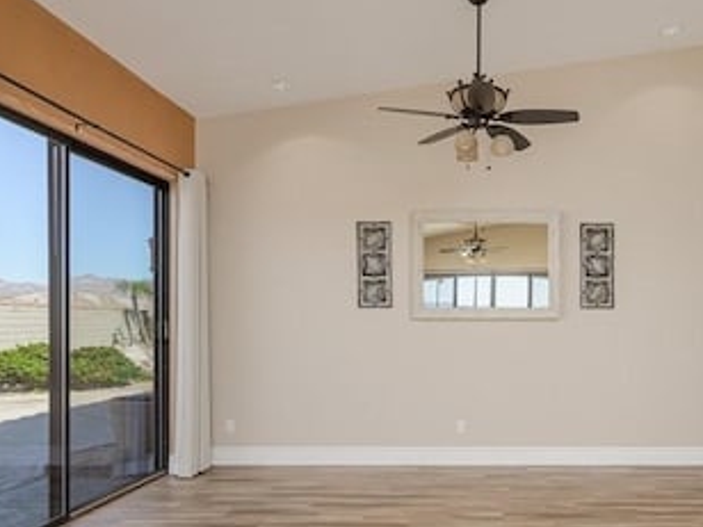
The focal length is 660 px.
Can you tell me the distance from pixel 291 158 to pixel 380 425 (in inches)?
105

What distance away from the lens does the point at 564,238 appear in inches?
236

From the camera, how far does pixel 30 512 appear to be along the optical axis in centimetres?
464

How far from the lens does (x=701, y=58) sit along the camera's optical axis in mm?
5841

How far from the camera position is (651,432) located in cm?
563

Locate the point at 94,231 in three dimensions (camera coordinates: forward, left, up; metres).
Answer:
(5.43, 1.81, 0.20)

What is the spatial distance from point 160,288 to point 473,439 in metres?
3.13

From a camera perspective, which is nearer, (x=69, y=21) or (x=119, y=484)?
(x=69, y=21)

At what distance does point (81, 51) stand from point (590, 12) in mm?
3623

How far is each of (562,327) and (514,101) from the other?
217cm

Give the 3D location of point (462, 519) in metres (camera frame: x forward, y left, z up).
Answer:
(4.31, -0.76, -1.75)

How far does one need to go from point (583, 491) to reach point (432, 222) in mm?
2814

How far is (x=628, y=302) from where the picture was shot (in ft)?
19.0

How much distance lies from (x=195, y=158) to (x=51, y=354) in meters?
2.58

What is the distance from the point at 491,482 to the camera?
5.28 metres

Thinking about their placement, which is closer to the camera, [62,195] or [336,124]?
[62,195]

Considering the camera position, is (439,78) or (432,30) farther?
(439,78)

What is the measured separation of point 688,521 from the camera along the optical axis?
391cm

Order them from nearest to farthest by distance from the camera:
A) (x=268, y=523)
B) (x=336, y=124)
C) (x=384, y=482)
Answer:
(x=268, y=523) → (x=384, y=482) → (x=336, y=124)

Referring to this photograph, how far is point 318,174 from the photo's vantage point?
6554 mm

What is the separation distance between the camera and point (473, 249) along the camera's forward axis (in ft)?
20.3

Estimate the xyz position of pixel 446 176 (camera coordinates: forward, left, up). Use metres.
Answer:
(6.31, -0.94, 0.81)

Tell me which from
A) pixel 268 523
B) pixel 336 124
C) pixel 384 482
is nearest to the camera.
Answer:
pixel 268 523
